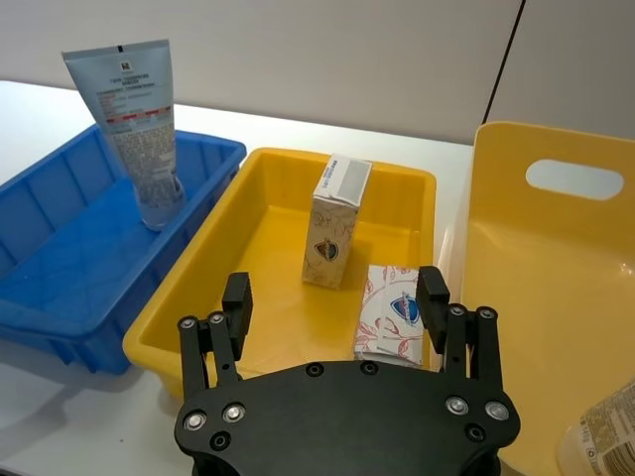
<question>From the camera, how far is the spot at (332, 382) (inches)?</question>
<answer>4.6</answer>
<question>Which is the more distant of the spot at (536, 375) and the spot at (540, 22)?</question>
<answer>spot at (540, 22)</answer>
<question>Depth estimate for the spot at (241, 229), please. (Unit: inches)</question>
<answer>13.9</answer>
